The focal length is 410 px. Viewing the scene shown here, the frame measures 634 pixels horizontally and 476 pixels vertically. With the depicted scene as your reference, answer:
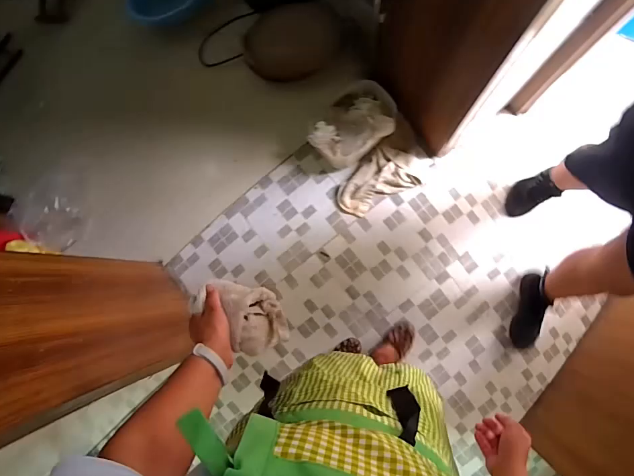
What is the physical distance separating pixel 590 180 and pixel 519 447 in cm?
56.0

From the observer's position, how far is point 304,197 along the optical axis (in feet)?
4.466

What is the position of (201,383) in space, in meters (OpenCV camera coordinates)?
(-0.141, 0.167, 0.456)

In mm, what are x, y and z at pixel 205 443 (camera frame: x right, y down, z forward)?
(-80, 136, 250)

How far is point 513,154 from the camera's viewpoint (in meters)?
1.319

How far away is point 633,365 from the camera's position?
833mm

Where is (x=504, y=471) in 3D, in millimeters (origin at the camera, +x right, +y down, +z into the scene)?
(258, 320, 465)

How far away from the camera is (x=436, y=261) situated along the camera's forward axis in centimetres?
131.6

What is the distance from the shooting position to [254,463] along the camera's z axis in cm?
22.0

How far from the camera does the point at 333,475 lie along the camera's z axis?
0.741 ft

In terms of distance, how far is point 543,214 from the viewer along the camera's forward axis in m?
1.257

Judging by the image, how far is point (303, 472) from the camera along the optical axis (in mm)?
226

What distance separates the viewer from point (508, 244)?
4.270ft
